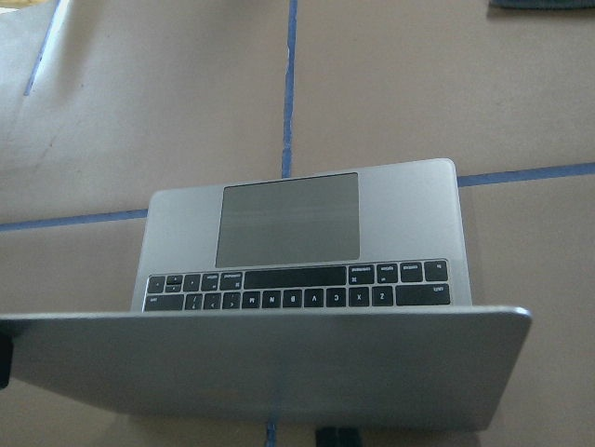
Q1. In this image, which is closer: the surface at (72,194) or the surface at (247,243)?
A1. The surface at (247,243)

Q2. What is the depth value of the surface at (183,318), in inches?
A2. 6.9 inches

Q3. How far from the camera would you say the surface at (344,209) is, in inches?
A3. 15.4 inches

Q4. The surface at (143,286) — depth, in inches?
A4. 16.5 inches

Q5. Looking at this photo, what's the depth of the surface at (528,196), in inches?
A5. 13.9 inches

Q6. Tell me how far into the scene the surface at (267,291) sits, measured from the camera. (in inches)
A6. 14.9 inches

